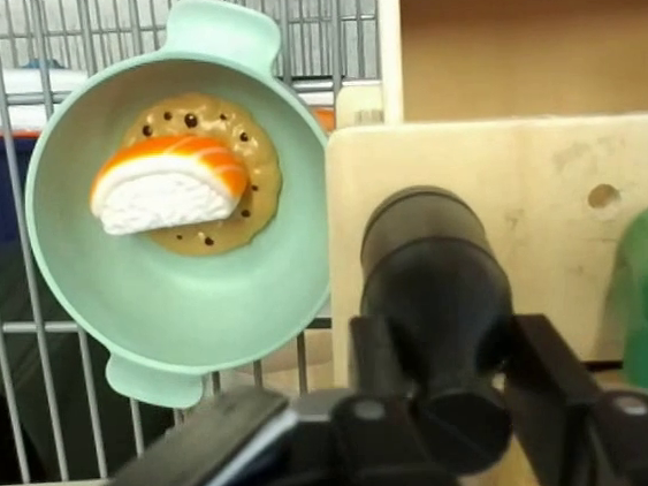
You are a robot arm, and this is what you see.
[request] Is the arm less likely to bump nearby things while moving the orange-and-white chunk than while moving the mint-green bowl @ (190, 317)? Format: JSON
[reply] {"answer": "yes"}
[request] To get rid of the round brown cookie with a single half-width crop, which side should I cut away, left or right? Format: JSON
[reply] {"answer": "left"}
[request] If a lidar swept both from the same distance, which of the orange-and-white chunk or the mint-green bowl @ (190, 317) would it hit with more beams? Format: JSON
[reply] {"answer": "the mint-green bowl"}
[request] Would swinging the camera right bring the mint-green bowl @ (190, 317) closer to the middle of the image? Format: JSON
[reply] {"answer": "no"}
